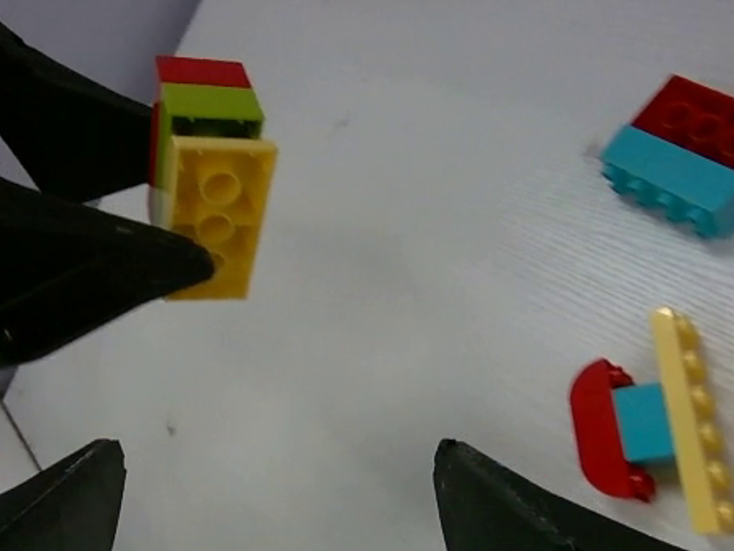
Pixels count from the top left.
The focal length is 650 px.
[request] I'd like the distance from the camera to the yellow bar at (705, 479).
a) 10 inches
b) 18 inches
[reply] a
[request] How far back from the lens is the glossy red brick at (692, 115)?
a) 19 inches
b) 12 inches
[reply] b
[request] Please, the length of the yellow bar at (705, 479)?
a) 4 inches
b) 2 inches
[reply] a
